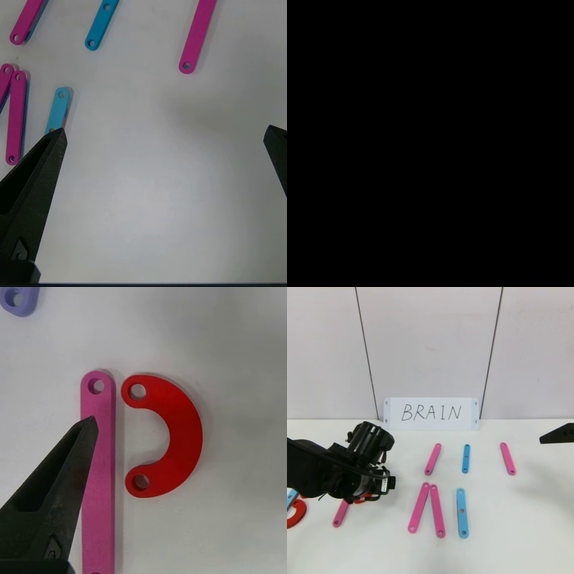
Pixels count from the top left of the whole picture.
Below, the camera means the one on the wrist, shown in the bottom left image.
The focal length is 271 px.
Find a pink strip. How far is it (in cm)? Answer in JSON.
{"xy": [98, 475], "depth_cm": 15.4}
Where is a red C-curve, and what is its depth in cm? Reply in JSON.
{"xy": [173, 438], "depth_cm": 14.9}
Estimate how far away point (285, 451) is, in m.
0.150
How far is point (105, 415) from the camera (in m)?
0.151
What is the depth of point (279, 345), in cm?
14.7
